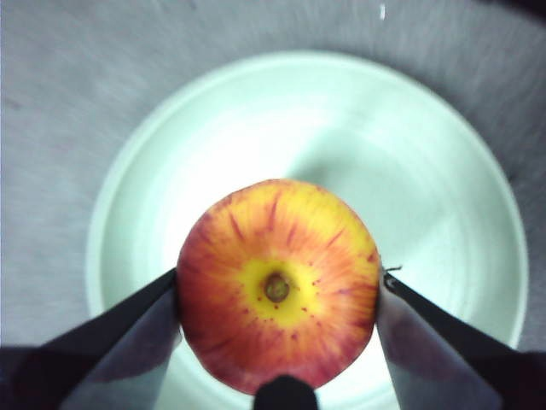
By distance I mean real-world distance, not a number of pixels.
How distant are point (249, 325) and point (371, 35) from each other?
6.05 inches

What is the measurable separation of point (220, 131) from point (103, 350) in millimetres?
135

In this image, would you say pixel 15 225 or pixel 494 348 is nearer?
pixel 494 348

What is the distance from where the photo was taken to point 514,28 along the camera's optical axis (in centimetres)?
18.3

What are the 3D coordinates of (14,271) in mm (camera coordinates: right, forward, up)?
(-150, 218, -38)

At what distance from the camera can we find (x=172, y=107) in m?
0.182

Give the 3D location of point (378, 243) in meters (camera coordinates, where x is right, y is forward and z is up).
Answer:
(0.048, 0.186, -0.019)

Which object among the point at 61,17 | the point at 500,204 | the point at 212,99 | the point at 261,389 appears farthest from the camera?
the point at 61,17

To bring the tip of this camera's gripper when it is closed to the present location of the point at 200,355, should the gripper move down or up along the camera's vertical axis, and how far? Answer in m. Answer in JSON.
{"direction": "down", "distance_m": 0.018}

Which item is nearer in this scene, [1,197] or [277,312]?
[277,312]

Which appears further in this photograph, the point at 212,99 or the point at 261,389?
the point at 212,99

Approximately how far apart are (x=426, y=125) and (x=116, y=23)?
0.560ft

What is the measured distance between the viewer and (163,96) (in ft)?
0.675

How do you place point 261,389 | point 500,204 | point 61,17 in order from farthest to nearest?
point 61,17 > point 500,204 > point 261,389

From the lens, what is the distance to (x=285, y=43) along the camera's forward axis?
0.647 ft

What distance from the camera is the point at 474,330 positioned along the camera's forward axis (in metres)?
0.092

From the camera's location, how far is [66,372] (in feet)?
0.218

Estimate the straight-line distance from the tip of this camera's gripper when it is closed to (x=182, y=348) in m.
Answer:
0.096

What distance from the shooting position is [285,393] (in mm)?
68

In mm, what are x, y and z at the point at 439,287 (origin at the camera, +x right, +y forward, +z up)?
(75, 180, -39)

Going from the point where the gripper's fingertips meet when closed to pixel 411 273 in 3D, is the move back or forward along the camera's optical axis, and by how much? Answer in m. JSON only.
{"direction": "forward", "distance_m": 0.050}

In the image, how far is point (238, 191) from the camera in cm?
12.0

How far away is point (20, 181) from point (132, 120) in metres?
0.075

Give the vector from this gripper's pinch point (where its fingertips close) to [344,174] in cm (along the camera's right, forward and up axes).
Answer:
(3.2, 5.6, 4.0)

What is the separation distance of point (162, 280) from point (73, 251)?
124 mm

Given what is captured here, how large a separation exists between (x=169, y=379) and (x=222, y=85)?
0.147 m

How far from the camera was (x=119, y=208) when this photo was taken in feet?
0.628
